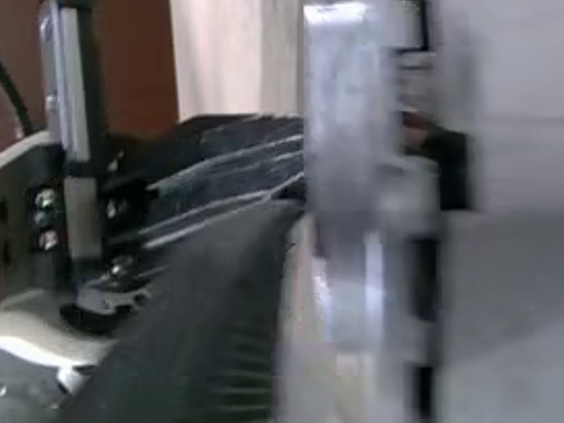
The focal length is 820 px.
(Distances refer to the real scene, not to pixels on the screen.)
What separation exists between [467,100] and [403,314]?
2.5 centimetres

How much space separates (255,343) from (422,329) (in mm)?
21

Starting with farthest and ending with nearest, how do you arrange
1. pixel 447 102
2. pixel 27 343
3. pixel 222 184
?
pixel 27 343 > pixel 222 184 > pixel 447 102

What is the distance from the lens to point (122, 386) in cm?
6.9

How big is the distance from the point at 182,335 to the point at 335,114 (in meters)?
0.038

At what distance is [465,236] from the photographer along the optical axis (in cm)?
8.8

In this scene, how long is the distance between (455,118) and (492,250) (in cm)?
1.5

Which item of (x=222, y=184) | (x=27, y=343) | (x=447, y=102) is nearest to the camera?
(x=447, y=102)

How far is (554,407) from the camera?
0.315 feet

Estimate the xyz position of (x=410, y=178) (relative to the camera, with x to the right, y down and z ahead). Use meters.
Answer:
(0.015, -0.004, 0.092)

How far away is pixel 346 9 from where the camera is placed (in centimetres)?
10.2

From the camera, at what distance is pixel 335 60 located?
0.332 ft

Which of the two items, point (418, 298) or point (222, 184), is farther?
point (222, 184)

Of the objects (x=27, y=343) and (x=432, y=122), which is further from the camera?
(x=27, y=343)

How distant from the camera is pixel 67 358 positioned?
217mm

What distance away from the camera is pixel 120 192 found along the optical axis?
7.55 inches

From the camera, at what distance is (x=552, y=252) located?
0.287 feet

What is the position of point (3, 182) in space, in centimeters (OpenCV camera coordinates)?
(-6.5, -0.7, 20.3)

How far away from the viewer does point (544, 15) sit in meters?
0.088

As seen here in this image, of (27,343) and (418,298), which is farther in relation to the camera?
(27,343)

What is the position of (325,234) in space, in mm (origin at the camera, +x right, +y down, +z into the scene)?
(5, 3, 99)
